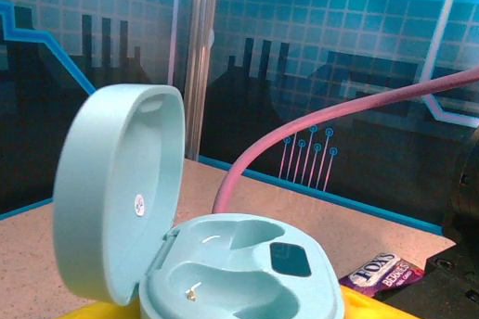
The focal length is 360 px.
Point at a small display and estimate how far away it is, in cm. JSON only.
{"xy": [289, 257], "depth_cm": 8.1}
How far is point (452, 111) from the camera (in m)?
0.674
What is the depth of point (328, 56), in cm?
75.5
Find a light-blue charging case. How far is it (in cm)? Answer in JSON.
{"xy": [241, 303], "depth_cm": 7.2}
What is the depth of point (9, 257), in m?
0.441
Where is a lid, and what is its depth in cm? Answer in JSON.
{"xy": [99, 229], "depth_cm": 5.0}
